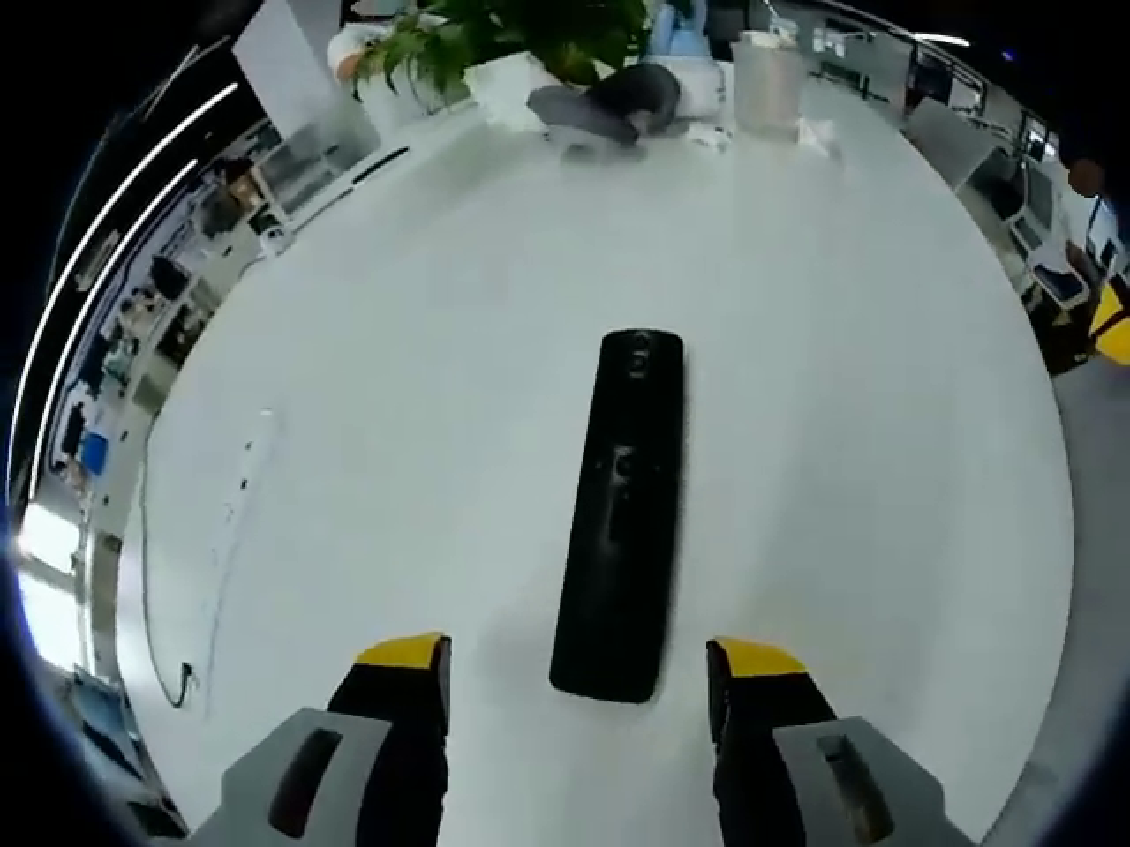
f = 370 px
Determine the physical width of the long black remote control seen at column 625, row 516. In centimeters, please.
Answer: Around 3.7 cm across.
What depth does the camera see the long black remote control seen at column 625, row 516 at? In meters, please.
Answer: About 0.131 m.
